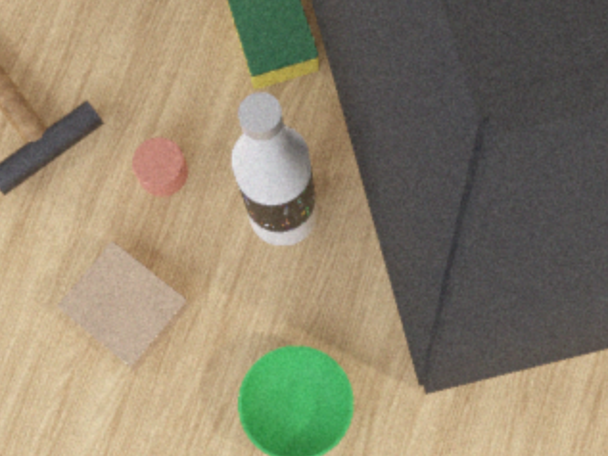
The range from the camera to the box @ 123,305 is 99.8 centimeters.
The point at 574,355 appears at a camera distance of 97.6 centimeters.
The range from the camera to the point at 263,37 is 105.0 centimeters.
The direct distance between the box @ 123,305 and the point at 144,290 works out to 2.2 centimeters.
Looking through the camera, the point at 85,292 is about 100.3 centimeters away.
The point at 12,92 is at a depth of 106.0 centimeters.
